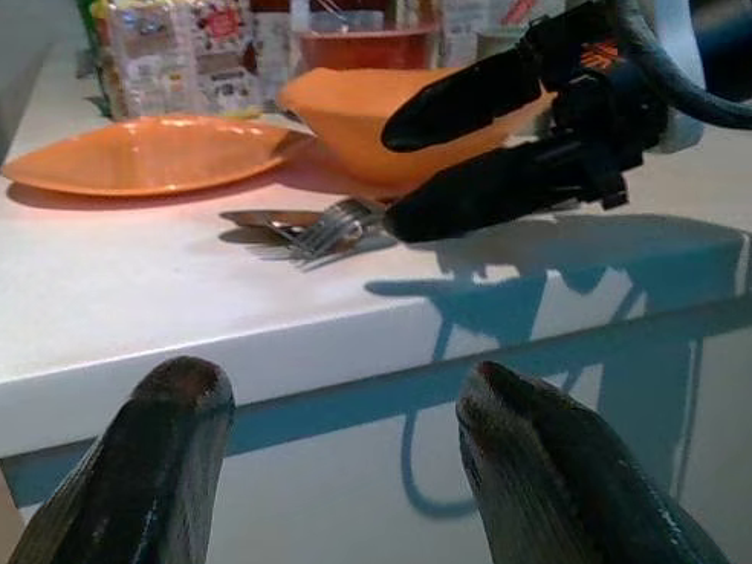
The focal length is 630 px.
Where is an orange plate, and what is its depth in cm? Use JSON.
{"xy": [173, 153], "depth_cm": 51.4}
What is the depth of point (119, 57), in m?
0.560
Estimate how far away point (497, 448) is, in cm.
8.8
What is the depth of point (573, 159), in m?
0.220
